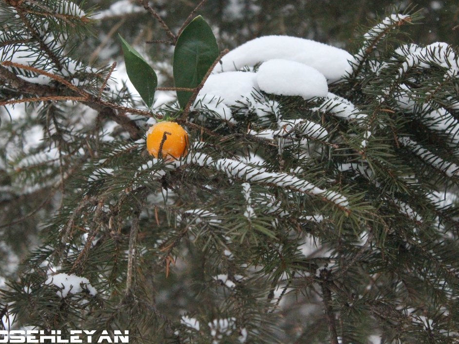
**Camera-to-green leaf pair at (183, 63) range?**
0.764 meters

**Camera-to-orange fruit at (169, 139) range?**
0.686 meters

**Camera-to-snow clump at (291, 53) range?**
0.898 meters

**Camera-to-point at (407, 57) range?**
0.744 meters

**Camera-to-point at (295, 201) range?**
0.650 meters

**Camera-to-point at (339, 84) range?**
0.874 meters

